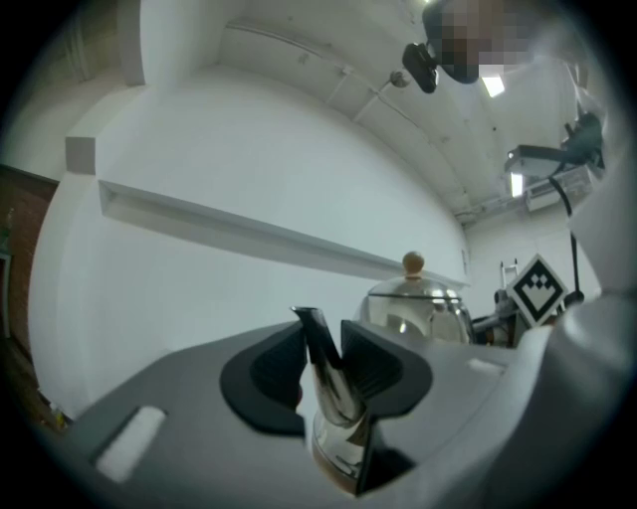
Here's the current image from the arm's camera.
<question>How much extra distance from the camera does the spot at (368, 134) have compared with the spot at (203, 219)?</question>
<answer>76.1 centimetres farther.</answer>
<question>Please report the distance between the lens and the spot at (386, 241).</question>
<answer>Close to 110.4 centimetres.</answer>
<question>How far from the spot at (302, 205) is the spot at (368, 134)?</question>
<answer>Approximately 143.7 centimetres.</answer>
<question>Can you measure the spot at (275, 263) to the spot at (447, 251)?</question>
<answer>Straight line: 239.6 centimetres.</answer>
